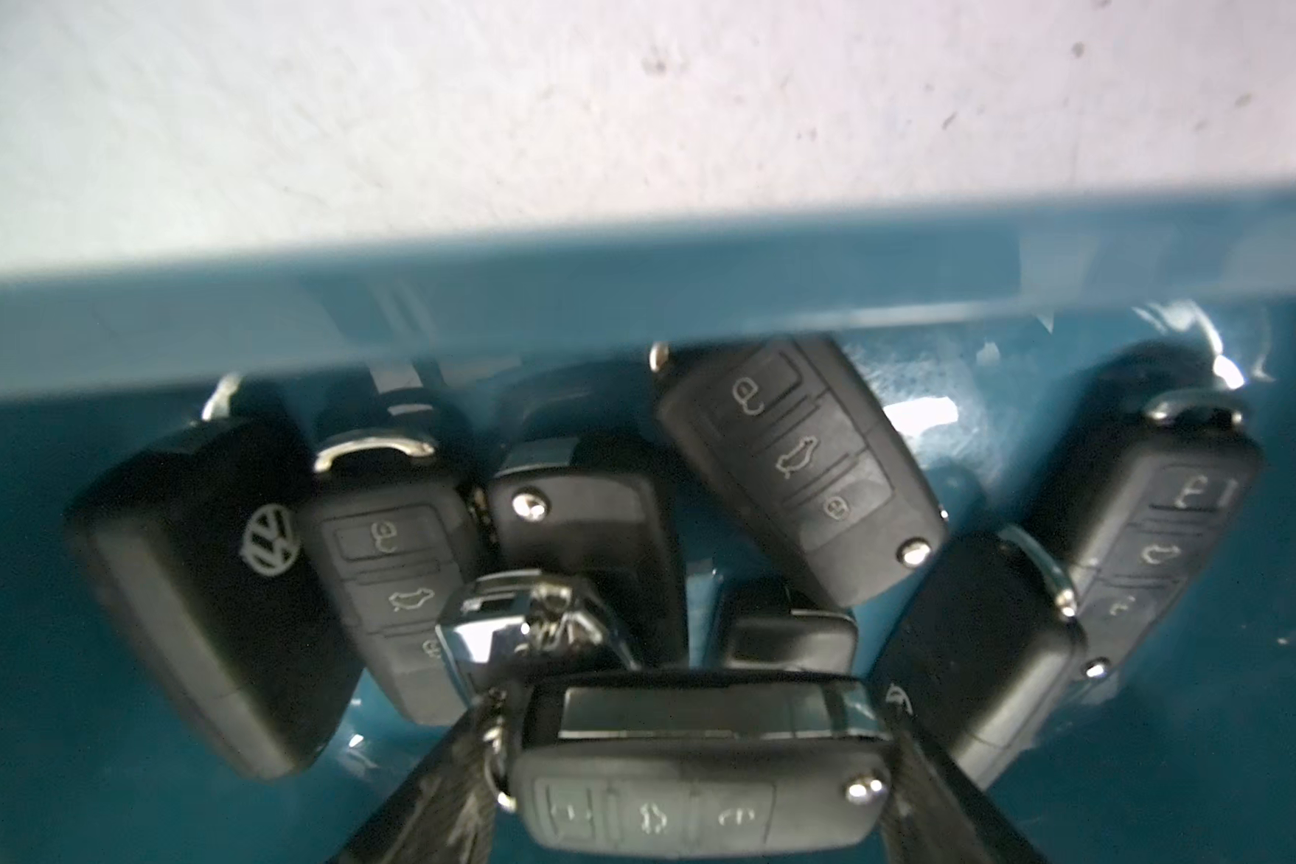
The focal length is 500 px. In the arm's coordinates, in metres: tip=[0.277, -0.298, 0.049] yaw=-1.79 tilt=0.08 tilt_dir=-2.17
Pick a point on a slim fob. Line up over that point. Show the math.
Slim fob: at (183, 539)
Going straight down, the gripper lands at: (670, 723)
Offset right in the picture: about -0.071 m
Offset up in the picture: about 0.045 m
Picture right, in the arm's axes = (cos(yaw), sin(yaw)) = (cos(-1.79), sin(-1.79)) = (-0.217, -0.976)
Picture up, in the arm's axes = (-sin(yaw), cos(yaw)) = (0.976, -0.217)
Move = offset right * picture right + offset up * picture up = -0.071 * (-0.217, -0.976) + 0.045 * (0.976, -0.217) = (0.059, 0.060) m
Target = tip + move = (0.277, -0.298) + (0.059, 0.060) = (0.336, -0.238) m
Length of the move = sqrt(0.059^2 + 0.060^2) = 0.084 m
Lined up before the move (within 0.02 m)? 0.084 >= 0.02, so no
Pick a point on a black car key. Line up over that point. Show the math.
Black car key: at (773, 419)
Going straight down, the gripper lands at: (670, 723)
Offset right in the picture: about 0.017 m
Offset up in the picture: about 0.055 m
Picture right, in the arm's axes = (cos(yaw), sin(yaw)) = (cos(-1.79), sin(-1.79)) = (-0.217, -0.976)
Picture up, in the arm's axes = (-sin(yaw), cos(yaw)) = (0.976, -0.217)
Move = offset right * picture right + offset up * picture up = 0.017 * (-0.217, -0.976) + 0.055 * (0.976, -0.217) = (0.050, -0.029) m
Target = tip + move = (0.277, -0.298) + (0.050, -0.029) = (0.327, -0.327) m
Length of the move = sqrt(0.050^2 + (-0.029)^2) = 0.058 m
Lined up before the move (within 0.02 m)? 0.058 >= 0.02, so no
